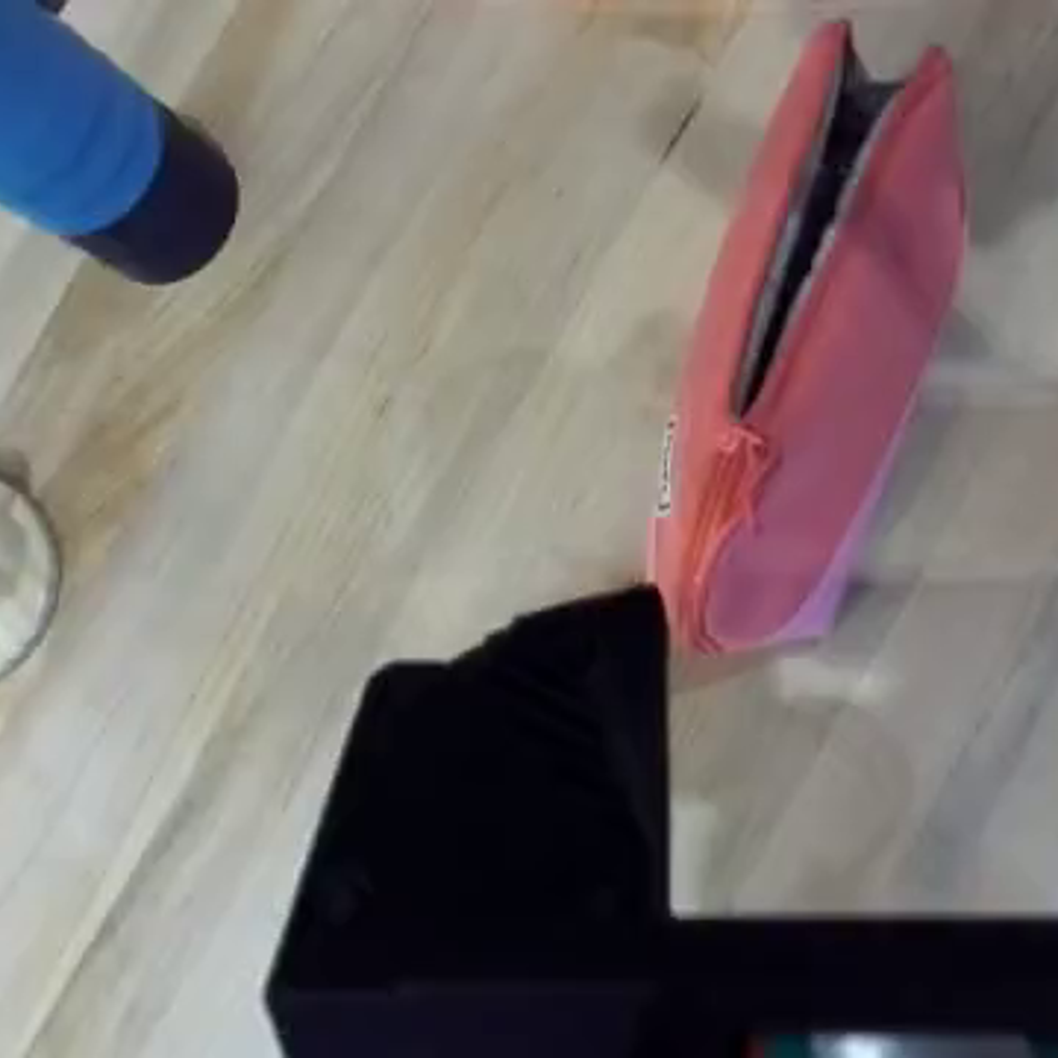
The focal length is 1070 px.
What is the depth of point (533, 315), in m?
0.47
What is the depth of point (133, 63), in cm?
51.7
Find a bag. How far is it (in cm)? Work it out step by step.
Location: (841, 245)
Edges: (701, 651), (904, 84)
Size in the image = sqrt((904 - 701)**2 + (651 - 84)**2) = 602 px
Physical size ~ 20.8 cm
Distance from the camera = focal length * physical size / size in the image = 1070 * 20.8 / 602 = 37.0 cm
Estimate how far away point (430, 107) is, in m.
0.49
